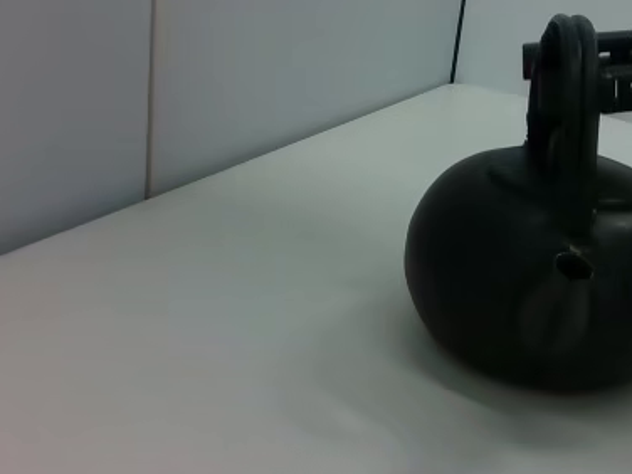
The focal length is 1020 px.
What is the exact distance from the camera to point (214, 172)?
661 mm

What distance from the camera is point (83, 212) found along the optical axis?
573mm

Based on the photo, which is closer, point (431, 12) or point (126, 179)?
point (126, 179)

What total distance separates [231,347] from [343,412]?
6.7cm

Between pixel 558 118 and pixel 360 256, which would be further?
pixel 360 256

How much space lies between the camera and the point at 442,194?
45.1 cm

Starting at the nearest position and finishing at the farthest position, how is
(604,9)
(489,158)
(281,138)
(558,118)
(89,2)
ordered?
(558,118), (489,158), (89,2), (281,138), (604,9)

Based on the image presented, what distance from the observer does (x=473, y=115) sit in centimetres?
83.1

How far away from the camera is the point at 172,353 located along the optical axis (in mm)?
452

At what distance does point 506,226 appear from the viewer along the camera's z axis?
1.346ft

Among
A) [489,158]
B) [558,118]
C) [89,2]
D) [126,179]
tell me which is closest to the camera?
[558,118]

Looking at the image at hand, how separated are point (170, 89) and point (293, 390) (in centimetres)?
23.8

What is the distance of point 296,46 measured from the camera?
694 mm

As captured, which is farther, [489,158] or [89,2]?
[89,2]

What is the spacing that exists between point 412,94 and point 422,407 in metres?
0.483

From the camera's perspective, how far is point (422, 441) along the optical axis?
406 mm

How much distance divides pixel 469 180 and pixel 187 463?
167 mm

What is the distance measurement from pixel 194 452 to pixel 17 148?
0.209 metres

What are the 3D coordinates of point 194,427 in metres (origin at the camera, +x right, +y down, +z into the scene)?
(-0.047, 0.074, 0.403)

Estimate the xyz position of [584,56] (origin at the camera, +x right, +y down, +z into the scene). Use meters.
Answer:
(0.107, -0.072, 0.401)

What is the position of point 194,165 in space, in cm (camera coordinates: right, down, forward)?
(-7.6, -4.5, 64.2)

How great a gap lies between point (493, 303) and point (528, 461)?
63 millimetres

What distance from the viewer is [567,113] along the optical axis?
39.9cm
